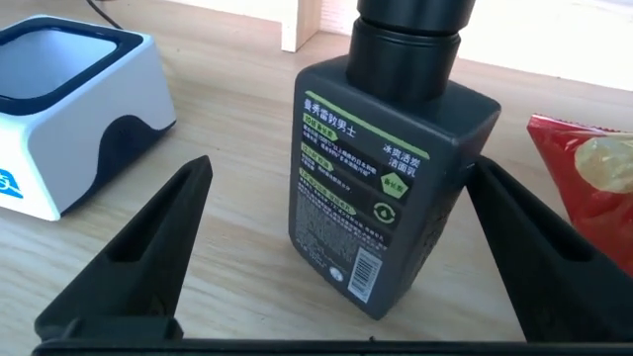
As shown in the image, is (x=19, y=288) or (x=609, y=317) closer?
(x=609, y=317)

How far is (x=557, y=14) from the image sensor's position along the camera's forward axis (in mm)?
320

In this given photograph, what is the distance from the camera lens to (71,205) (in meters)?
0.173

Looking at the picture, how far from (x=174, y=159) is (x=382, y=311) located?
0.546ft

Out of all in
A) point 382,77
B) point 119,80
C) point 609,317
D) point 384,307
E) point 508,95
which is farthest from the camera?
point 508,95

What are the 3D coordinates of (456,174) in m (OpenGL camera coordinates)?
(0.041, 0.002, -0.095)

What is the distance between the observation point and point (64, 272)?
0.157 metres

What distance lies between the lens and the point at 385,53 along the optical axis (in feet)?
0.292

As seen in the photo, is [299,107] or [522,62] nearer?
[299,107]

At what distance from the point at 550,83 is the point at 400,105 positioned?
346mm

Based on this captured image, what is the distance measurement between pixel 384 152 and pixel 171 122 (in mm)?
194

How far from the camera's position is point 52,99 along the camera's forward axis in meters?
0.157

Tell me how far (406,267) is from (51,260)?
0.559ft

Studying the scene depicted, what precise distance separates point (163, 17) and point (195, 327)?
0.418m

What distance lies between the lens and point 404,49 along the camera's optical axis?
86 millimetres

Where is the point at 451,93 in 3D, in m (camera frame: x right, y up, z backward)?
(0.042, 0.027, -0.102)

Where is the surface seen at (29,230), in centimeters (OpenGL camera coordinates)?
(-15.3, -2.6, -17.1)

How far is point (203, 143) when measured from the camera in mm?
237

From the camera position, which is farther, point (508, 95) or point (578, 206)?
point (508, 95)

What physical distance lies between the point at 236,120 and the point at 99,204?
0.376 ft

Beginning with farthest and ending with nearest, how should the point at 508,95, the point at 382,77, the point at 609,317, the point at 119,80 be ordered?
1. the point at 508,95
2. the point at 119,80
3. the point at 382,77
4. the point at 609,317

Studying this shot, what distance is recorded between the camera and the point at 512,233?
0.296ft

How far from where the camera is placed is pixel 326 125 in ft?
0.358
